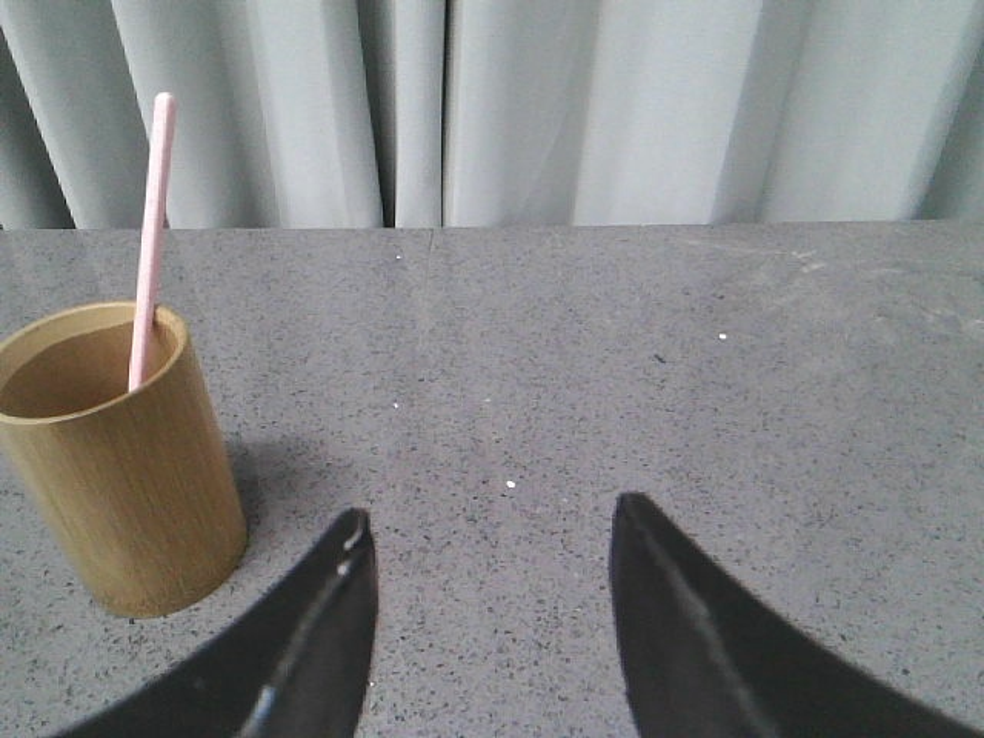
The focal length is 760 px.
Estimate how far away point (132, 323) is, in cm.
34.6
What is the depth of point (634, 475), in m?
0.432
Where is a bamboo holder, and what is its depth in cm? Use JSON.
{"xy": [125, 469], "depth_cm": 30.2}
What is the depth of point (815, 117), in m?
0.644
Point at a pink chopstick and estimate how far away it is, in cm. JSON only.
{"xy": [162, 131], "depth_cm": 32.9}
